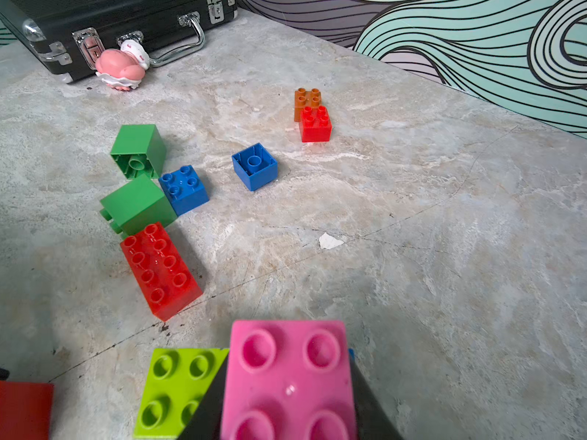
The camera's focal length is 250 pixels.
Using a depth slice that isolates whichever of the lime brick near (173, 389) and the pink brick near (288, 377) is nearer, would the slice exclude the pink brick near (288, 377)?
No
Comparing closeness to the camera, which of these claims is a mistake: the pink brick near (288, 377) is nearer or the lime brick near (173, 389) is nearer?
The lime brick is nearer
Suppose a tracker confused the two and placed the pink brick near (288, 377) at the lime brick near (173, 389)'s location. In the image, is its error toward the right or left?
Left
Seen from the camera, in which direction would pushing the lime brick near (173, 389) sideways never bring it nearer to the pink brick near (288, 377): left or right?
Left
